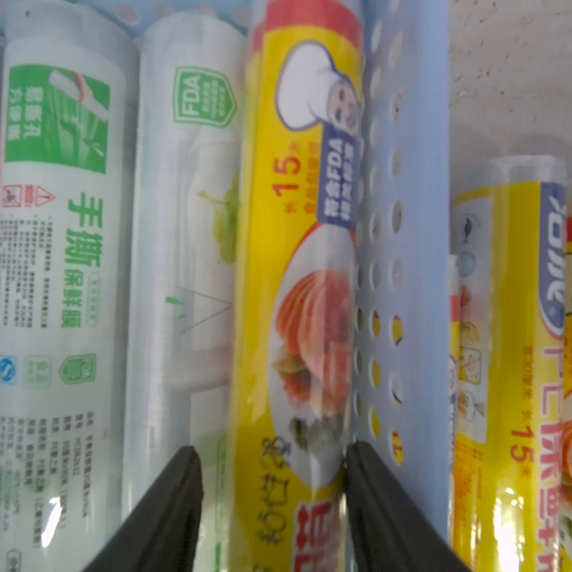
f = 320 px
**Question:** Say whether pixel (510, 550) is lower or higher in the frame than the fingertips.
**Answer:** Pixel (510, 550) is lower in the frame.

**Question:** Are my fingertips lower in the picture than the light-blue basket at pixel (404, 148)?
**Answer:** Yes.

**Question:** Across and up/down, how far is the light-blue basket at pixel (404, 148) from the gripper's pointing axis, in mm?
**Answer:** The alignment correction needed for the light-blue basket at pixel (404, 148) in gripper coordinates is 32 mm to the right and 79 mm up.

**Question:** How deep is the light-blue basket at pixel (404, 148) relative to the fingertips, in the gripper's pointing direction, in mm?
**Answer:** 22 mm ahead.

